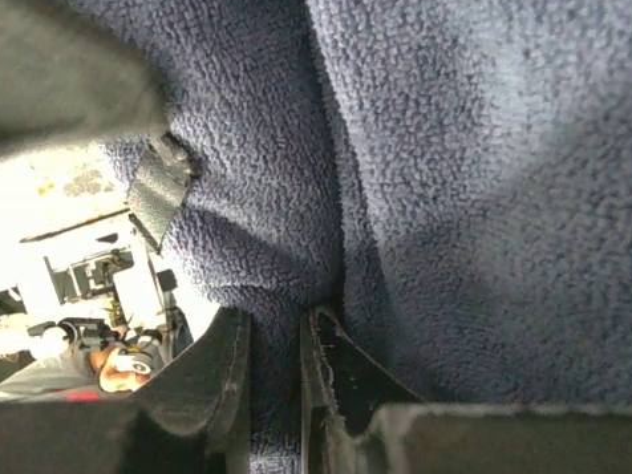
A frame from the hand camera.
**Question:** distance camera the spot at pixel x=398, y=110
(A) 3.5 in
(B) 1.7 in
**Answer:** (A)

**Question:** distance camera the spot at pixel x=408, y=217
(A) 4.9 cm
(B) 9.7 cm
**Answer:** (B)

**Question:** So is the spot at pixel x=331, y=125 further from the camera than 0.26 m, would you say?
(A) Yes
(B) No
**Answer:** (B)

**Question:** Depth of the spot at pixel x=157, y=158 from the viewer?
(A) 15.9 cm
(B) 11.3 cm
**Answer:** (B)

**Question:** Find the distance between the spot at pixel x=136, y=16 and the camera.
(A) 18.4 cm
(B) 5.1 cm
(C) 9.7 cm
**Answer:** (C)

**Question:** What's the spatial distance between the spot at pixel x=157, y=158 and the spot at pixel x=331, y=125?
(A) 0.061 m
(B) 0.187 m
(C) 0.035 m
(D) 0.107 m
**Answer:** (C)

